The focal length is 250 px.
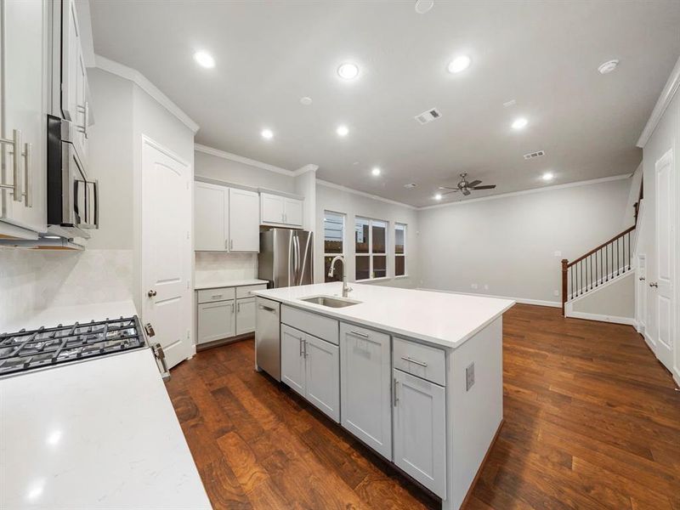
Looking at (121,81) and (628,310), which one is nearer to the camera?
(121,81)

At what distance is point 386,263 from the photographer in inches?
288

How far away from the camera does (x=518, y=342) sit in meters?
3.59

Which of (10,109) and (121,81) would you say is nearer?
(10,109)

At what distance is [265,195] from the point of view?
4125 millimetres

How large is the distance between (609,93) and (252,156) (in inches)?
175

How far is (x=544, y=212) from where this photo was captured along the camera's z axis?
5957 mm

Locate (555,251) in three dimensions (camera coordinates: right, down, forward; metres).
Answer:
(5.02, -0.09, 5.82)

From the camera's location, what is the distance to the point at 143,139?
7.80ft

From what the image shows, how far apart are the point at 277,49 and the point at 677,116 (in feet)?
12.2

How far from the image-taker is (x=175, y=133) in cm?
283

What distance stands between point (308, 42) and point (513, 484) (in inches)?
128

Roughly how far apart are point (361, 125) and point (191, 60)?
186 centimetres

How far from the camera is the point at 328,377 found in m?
1.84

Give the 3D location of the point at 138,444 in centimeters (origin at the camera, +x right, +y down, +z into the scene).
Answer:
(-42, 40, 52)

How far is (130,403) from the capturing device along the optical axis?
0.68 metres

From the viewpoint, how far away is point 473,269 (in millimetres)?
7082

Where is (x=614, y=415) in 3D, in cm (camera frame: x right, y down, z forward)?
(220, 128, 199)

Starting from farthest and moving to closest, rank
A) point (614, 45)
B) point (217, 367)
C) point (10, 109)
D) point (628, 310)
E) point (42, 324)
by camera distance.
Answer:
point (628, 310), point (217, 367), point (614, 45), point (42, 324), point (10, 109)

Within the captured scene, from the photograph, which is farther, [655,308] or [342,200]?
[342,200]

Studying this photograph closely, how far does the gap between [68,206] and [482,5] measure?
248cm

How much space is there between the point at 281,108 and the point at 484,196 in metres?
6.05

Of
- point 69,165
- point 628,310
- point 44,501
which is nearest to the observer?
point 44,501
